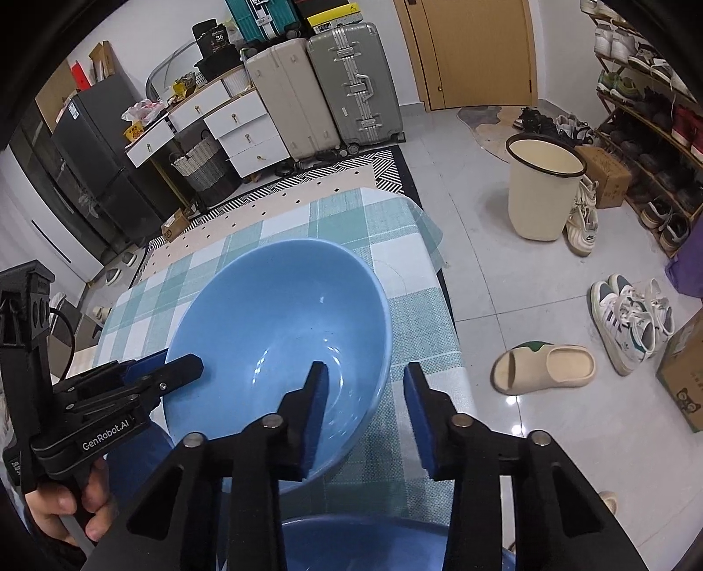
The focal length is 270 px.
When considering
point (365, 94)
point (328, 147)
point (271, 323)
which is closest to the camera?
point (271, 323)

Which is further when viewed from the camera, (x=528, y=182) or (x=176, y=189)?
(x=176, y=189)

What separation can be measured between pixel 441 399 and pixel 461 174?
1.302 meters

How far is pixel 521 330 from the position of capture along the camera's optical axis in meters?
0.690

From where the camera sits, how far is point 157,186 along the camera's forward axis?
1474mm

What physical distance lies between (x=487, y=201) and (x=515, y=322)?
570 millimetres

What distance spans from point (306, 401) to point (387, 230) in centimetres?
25.9

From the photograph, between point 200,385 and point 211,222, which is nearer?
point 200,385

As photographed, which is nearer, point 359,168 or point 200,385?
point 200,385

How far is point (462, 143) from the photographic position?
129.5 cm

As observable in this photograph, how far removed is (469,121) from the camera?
146.0cm

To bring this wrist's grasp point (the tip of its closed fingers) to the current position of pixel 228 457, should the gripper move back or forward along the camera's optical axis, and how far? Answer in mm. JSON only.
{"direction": "back", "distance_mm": 64}

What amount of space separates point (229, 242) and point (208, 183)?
1.620m

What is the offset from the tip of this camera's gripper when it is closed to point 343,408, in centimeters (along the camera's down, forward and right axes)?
(3.9, 5.3, -1.6)

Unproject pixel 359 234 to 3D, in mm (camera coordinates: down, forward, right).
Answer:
(-83, 323, -6)

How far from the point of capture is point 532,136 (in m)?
0.685

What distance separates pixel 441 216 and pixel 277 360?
0.961 meters

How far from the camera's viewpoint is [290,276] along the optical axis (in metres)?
0.219

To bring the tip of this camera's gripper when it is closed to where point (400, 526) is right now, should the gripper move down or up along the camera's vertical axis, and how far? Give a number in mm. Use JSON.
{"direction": "down", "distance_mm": 63}

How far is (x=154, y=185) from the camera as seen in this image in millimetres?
1451

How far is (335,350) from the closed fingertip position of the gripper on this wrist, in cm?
8.6

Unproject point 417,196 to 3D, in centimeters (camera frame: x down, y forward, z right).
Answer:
(-46.3, 110.4, 23.3)

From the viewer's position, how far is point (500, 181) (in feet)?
3.433

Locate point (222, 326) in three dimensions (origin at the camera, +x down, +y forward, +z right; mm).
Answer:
(21, 213, -125)

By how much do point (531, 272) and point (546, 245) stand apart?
157 millimetres

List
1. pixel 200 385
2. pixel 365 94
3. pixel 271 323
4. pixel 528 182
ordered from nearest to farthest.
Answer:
1. pixel 200 385
2. pixel 271 323
3. pixel 528 182
4. pixel 365 94

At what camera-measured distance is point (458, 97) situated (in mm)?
1544
